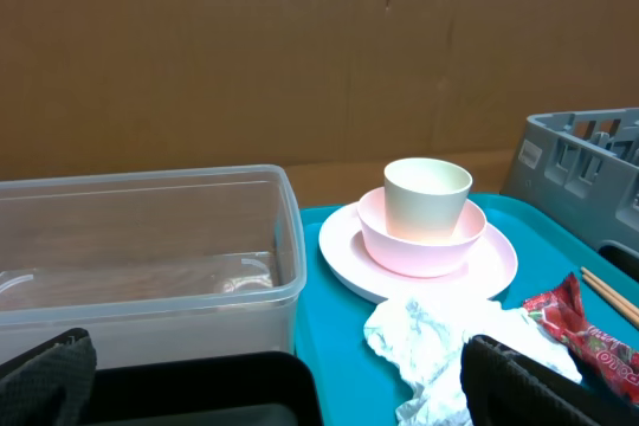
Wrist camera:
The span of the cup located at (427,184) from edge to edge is 7 cm.
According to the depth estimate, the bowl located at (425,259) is 34 cm from the camera.
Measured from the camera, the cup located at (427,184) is 36 cm away.
